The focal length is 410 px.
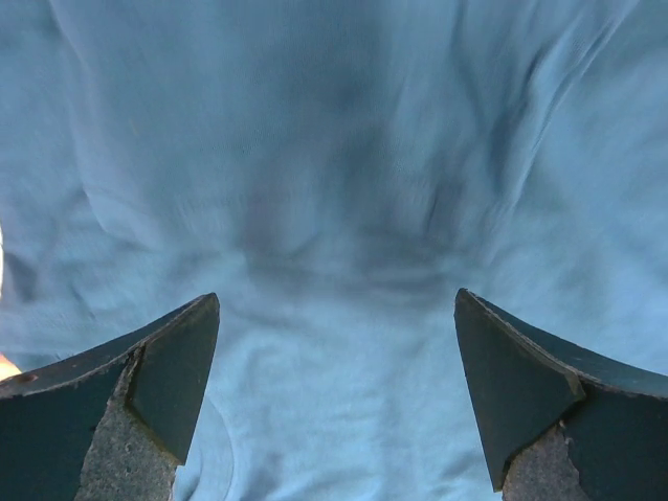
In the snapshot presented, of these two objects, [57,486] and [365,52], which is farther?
[365,52]

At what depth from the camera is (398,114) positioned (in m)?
0.143

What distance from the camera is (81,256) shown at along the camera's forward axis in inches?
7.60

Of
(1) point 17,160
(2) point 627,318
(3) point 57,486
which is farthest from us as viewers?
(1) point 17,160

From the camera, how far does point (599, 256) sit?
0.484ft

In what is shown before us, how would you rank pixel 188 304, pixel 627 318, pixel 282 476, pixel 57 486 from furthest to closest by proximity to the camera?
pixel 282 476, pixel 627 318, pixel 188 304, pixel 57 486

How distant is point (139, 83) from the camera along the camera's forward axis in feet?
0.514

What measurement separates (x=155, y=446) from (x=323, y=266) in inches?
3.60

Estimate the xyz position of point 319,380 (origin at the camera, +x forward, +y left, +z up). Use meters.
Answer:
(0.193, 0.007, -0.061)

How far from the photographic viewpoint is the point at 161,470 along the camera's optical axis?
0.334 feet

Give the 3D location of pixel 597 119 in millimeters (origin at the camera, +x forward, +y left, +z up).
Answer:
(132, -86, 43)

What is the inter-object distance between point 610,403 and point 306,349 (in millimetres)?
138

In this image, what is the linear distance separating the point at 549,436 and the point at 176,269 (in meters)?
0.157

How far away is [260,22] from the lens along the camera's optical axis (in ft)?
0.462

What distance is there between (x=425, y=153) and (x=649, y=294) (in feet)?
0.324

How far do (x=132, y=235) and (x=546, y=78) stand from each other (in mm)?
174

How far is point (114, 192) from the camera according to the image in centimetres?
17.7

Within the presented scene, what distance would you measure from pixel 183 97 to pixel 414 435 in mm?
179

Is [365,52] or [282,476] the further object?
[282,476]

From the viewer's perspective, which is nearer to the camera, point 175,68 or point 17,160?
point 175,68

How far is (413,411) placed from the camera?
0.189m

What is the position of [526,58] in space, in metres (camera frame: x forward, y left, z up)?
(0.129, -0.061, 0.062)

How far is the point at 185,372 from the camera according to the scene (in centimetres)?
11.8
